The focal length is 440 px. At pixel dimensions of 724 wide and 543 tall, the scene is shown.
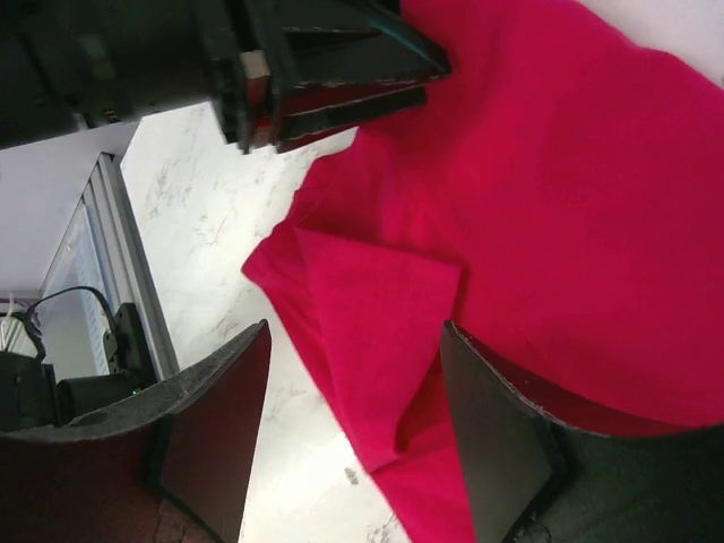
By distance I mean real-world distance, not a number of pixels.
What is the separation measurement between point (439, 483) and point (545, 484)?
14.2 centimetres

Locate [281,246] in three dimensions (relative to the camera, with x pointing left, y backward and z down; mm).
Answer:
(48, -271, -16)

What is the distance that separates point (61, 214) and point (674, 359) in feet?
2.23

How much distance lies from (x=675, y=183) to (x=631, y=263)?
0.03 metres

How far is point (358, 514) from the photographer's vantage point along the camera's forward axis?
0.799 feet

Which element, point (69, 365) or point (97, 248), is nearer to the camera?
point (97, 248)

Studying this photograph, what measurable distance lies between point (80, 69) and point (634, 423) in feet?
0.62

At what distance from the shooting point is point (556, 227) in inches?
6.88

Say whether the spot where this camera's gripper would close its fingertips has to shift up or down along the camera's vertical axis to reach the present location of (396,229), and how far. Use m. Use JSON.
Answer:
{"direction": "up", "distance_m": 0.042}

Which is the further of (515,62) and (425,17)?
(425,17)

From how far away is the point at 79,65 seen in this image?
152 millimetres

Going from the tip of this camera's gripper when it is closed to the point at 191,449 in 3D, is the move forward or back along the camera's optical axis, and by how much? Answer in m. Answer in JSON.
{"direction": "back", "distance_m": 0.067}

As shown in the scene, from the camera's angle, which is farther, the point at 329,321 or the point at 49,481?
the point at 329,321

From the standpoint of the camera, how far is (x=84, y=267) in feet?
1.78

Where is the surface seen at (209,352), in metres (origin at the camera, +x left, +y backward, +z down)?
(0.120, -0.352, 0.064)

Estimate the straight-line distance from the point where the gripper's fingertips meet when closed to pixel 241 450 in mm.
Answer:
52

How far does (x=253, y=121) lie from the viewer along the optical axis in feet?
0.59

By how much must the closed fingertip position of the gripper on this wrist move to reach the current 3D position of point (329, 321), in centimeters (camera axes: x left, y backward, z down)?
(1.3, -7.5, 0.4)

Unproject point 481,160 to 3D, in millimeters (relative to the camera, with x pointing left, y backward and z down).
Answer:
(-54, -196, -50)

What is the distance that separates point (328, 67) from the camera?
0.571ft

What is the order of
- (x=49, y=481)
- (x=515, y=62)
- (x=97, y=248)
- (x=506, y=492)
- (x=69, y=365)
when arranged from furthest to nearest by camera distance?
(x=69, y=365) > (x=97, y=248) > (x=515, y=62) > (x=506, y=492) > (x=49, y=481)

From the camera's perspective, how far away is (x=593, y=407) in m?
0.08

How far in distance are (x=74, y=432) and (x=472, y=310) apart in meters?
0.16

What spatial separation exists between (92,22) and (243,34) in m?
0.05

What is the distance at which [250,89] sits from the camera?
157 mm

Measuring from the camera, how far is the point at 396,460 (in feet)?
0.67

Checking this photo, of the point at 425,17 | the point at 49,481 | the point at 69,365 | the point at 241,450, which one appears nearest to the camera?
the point at 49,481
